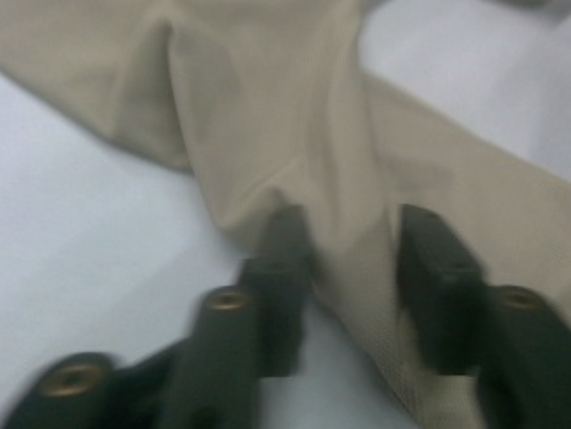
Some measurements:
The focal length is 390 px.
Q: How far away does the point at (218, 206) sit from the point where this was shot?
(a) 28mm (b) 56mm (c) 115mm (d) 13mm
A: c
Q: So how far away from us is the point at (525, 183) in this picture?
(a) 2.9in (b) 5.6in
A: b
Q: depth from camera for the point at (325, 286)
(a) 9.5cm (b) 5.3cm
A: a
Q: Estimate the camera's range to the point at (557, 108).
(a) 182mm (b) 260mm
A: a
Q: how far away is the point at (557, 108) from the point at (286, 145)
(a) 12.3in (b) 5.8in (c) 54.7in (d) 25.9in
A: b
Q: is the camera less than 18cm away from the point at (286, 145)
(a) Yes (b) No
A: a
